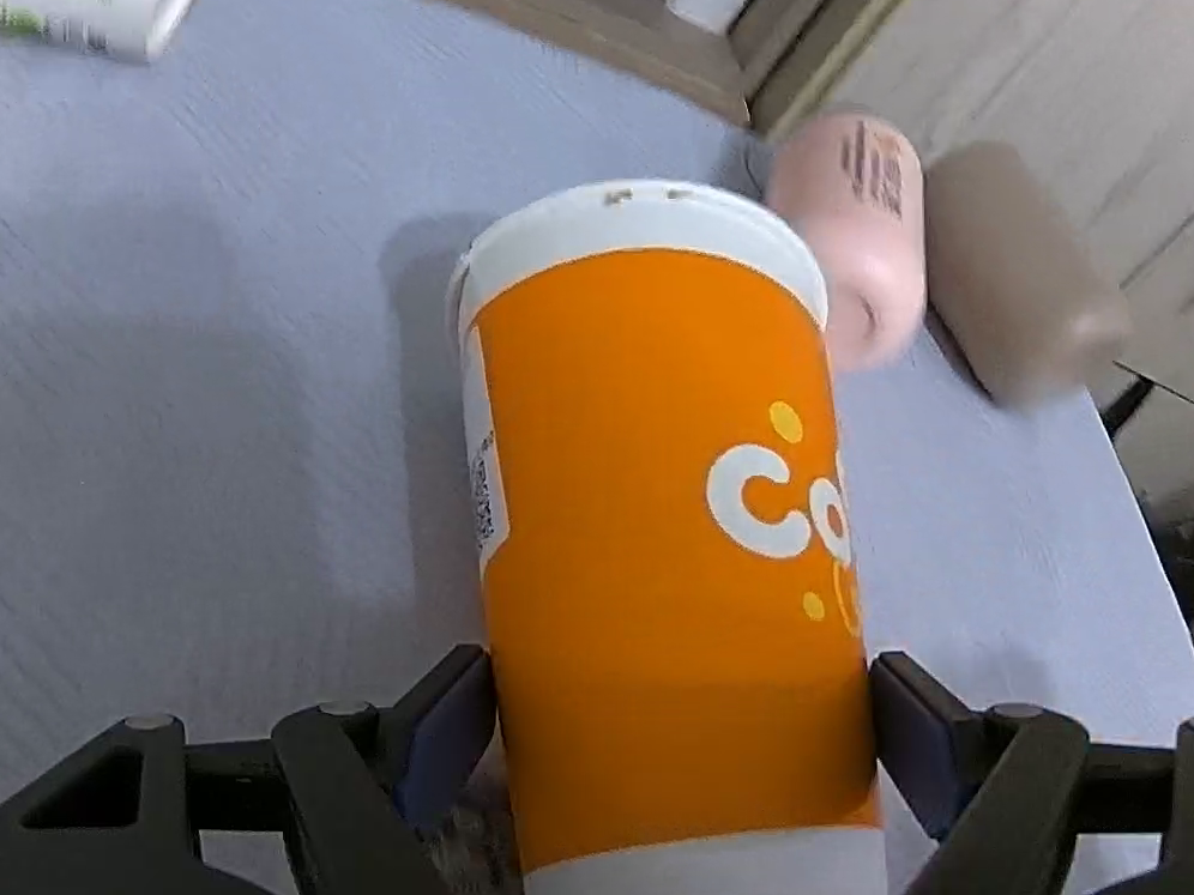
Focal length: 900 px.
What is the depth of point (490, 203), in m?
0.28
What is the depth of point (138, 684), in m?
0.14
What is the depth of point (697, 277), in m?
0.15
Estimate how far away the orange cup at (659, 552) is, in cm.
14.6
